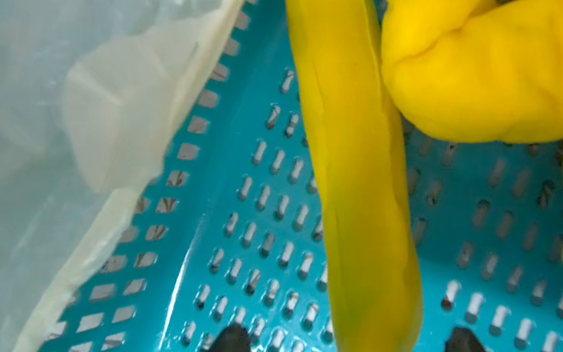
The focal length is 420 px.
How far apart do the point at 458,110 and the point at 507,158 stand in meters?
0.059

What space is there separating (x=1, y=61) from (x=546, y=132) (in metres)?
0.127

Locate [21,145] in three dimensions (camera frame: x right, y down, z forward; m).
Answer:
(-0.053, -0.007, 0.099)

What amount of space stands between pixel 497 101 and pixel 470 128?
0.034 ft

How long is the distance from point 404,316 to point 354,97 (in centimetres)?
6.0

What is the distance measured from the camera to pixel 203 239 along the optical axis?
0.191 metres

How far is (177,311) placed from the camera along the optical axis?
0.644ft

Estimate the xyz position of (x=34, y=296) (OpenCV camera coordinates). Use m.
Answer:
(-0.053, 0.023, 0.108)

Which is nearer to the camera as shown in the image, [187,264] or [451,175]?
[451,175]

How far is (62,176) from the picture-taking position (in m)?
0.101

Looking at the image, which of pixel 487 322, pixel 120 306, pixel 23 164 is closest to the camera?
pixel 23 164

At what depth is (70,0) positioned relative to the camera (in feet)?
0.304

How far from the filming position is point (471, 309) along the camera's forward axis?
15.3cm

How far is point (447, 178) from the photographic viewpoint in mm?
153

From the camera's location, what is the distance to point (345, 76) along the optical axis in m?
0.127

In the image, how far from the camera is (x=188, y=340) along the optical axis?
0.197 meters

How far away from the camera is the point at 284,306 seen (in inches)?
7.04

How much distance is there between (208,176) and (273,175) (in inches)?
1.11

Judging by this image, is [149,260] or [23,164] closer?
[23,164]

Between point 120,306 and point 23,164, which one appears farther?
point 120,306

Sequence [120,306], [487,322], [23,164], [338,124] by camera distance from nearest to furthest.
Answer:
[23,164] → [338,124] → [487,322] → [120,306]

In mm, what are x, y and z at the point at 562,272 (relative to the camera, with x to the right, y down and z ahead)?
(98, 32, 140)

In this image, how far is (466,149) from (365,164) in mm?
51
